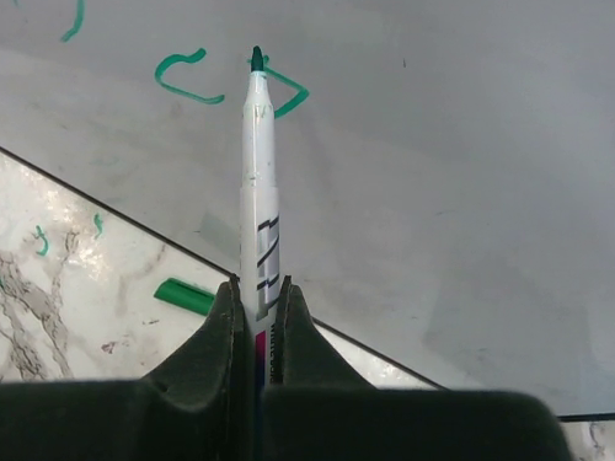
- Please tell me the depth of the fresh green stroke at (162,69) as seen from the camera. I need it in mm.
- The camera is 159 millimeters from the fresh green stroke at (162,69).
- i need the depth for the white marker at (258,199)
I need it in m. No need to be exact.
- The camera is 0.12 meters from the white marker at (258,199).
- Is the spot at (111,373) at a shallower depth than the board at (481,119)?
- nope
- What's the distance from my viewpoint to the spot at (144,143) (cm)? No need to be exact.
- Maybe 21 centimeters.
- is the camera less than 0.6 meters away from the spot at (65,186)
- yep
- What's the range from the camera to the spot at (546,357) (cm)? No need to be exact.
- Roughly 22 centimeters.
